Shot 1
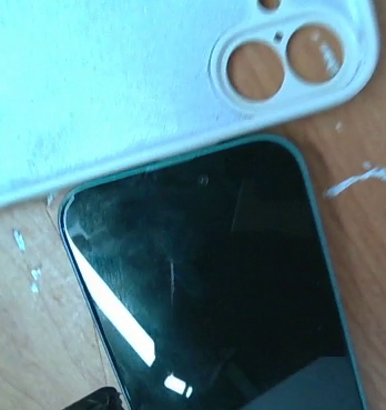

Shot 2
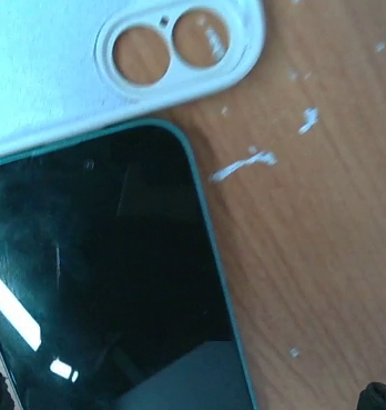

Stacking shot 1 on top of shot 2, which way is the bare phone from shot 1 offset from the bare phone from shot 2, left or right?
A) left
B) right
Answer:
B
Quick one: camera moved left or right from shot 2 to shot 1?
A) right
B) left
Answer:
B
